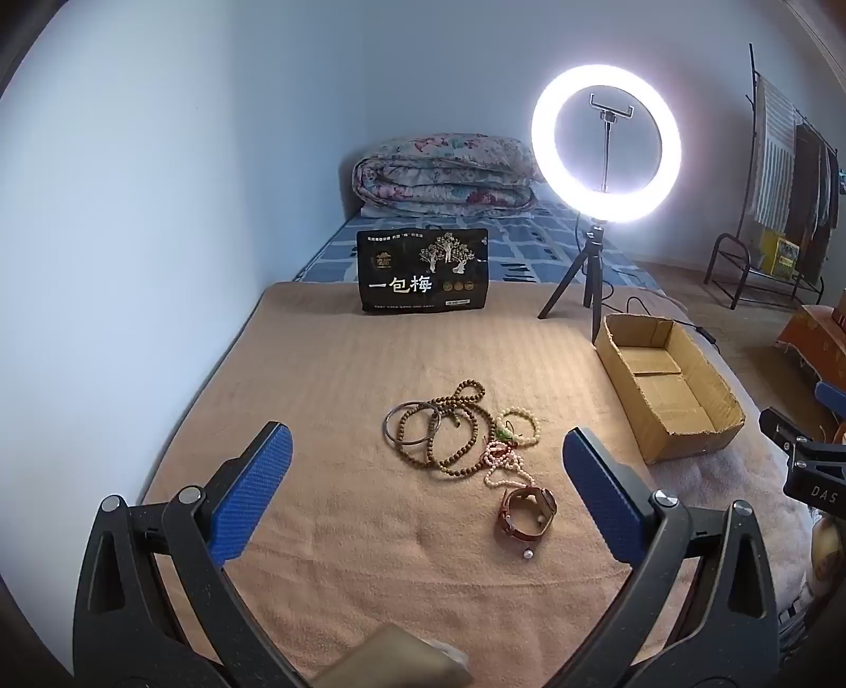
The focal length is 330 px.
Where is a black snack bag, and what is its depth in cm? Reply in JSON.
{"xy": [423, 269], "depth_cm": 57.4}
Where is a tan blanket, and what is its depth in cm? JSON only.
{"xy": [327, 557], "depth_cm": 25.3}
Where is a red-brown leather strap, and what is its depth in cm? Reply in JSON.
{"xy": [529, 509], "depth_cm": 29.2}
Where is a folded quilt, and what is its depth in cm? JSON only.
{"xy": [444, 175], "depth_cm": 112.0}
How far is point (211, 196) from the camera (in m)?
0.436
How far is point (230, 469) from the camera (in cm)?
7.6
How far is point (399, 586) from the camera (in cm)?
23.2
